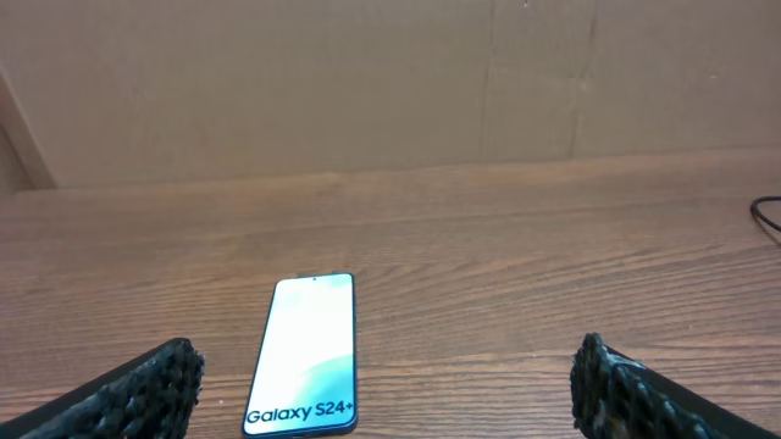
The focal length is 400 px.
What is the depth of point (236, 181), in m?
0.610
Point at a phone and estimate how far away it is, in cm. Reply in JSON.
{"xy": [302, 403], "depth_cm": 26.8}
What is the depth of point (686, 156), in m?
0.613
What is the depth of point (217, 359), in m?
0.315
